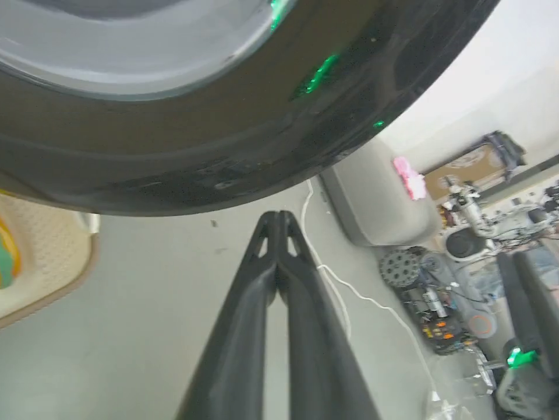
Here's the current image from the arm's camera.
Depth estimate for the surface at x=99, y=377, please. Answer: Roughly 426 millimeters.
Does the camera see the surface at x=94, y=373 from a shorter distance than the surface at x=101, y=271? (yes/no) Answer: Yes.
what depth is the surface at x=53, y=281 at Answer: Roughly 396 millimeters.
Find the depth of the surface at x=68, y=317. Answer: Roughly 435 millimeters.
